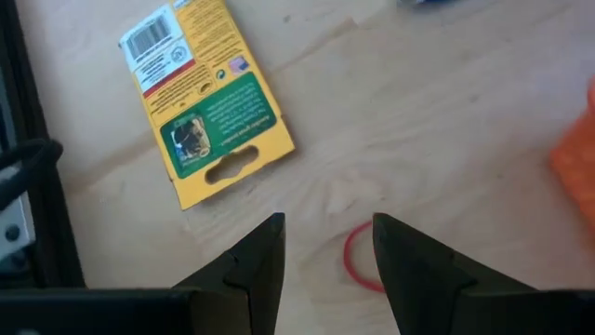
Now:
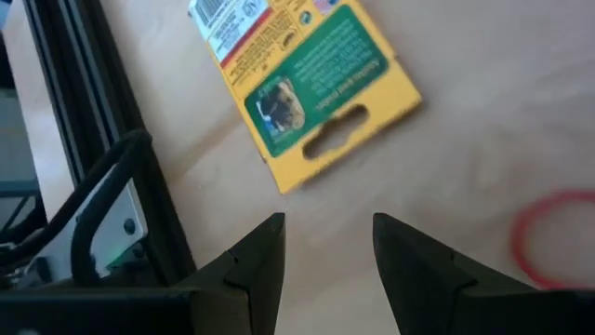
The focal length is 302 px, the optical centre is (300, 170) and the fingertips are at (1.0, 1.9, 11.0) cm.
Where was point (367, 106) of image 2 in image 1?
[258, 148]
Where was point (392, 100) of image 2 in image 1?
[276, 146]
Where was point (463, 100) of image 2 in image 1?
[321, 152]
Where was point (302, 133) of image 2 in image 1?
[206, 161]
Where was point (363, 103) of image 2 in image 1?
[256, 145]
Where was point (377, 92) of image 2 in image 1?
[266, 139]
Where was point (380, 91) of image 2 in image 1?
[268, 138]
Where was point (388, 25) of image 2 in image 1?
[279, 92]
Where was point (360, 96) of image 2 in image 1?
[254, 140]
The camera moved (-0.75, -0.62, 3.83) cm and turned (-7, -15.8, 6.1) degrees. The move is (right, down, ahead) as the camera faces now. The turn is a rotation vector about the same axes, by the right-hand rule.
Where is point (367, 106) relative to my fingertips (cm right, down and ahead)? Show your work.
Match in image 1: (258, 148)
Lens distortion: small
Without the rotation = (258, 148) rotated by (7, 15.8, -6.1) degrees = (338, 110)
Parallax in x = 338 - 367 = -29 px
Pixels from centre = 338 - 300 = 38 px
Depth = (focal length * move right - pixels from centre * move ahead) / parallax = (302 * (-0.75) - 38 * 3.83) / (-29) = (-226.5 - 145.54) / (-29) = -372.04 / (-29) = 12.8 cm
Right of the camera = (x - centre x) * depth / focal length = (367 - 300) * 12.8 / 302 = 2.8 cm
Down from the camera = (y - centre y) * depth / focal length = (106 - 170) * 12.8 / 302 = -2.7 cm
Offset = (right, down, depth) - fingertips = (2.8, -2.7, 12.8) - (1.0, 1.9, 11.0) = (1.8, -4.6, 1.8) cm
Would closing now pinch that exact spot? no
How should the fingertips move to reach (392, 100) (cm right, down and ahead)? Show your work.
Match in image 1: (276, 146)
Lens distortion: small
Without the rotation = (276, 146) rotated by (7, 15.8, -6.1) degrees = (356, 106)
Parallax in x = 356 - 392 = -36 px
Pixels from centre = 356 - 300 = 56 px
Depth = (focal length * move right - pixels from centre * move ahead) / parallax = (302 * (-0.75) - 56 * 3.83) / (-36) = (-226.5 - 214.48) / (-36) = -440.98 / (-36) = 12.2 cm
Right of the camera = (x - centre x) * depth / focal length = (392 - 300) * 12.2 / 302 = 3.7 cm
Down from the camera = (y - centre y) * depth / focal length = (100 - 170) * 12.2 / 302 = -2.8 cm
Offset = (right, down, depth) - fingertips = (3.7, -2.8, 12.2) - (1.0, 1.9, 11.0) = (2.7, -4.7, 1.2) cm
Would closing now pinch that exact spot? no
